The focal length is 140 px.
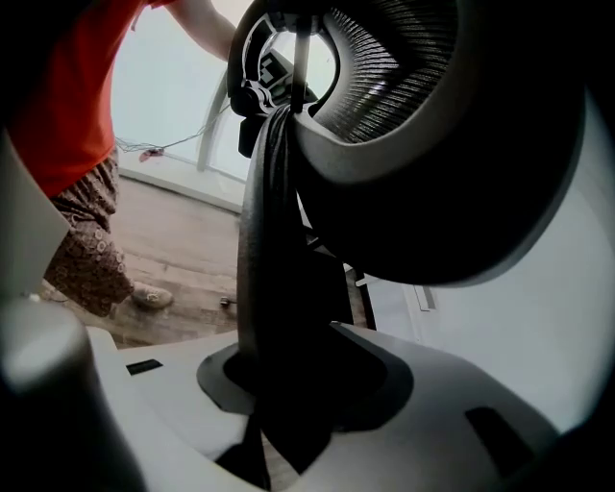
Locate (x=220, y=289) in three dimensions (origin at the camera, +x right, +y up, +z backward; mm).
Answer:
(-559, -285, -829)

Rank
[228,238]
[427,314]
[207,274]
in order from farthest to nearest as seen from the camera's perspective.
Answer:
[228,238]
[207,274]
[427,314]

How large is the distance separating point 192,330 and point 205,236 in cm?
63.1

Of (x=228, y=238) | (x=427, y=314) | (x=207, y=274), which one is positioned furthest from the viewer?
(x=228, y=238)

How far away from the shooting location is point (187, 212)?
915 mm

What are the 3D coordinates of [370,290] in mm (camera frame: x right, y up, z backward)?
(686, -495, -1473)

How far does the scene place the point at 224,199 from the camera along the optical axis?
1078mm

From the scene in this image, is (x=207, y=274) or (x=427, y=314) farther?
(x=207, y=274)

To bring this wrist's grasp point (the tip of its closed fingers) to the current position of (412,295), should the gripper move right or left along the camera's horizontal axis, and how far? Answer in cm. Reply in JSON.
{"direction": "right", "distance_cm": 60.5}

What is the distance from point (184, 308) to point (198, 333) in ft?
0.54

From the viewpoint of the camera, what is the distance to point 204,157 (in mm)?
947

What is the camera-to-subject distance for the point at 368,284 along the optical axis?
151.0 cm

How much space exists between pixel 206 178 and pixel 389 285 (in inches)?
77.15

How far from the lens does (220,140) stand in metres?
0.92

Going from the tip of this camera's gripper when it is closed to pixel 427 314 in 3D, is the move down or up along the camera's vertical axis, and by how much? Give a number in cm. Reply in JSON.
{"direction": "down", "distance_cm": 32.9}

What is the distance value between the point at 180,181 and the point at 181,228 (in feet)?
1.34

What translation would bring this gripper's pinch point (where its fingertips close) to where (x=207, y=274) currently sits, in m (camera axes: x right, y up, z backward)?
(-0.644, -0.135, -0.715)

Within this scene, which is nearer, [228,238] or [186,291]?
[186,291]

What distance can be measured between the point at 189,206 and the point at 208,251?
17.03 inches

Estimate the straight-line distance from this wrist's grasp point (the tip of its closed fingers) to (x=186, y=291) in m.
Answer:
0.95

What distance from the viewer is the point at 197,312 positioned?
0.68 metres

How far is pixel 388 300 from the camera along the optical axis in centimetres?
125.4

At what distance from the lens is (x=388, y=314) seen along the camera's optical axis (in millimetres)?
1212

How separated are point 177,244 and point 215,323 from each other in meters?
0.57

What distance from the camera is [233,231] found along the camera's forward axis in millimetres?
1098

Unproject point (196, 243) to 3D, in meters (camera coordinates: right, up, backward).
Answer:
(-0.775, 0.013, -0.868)
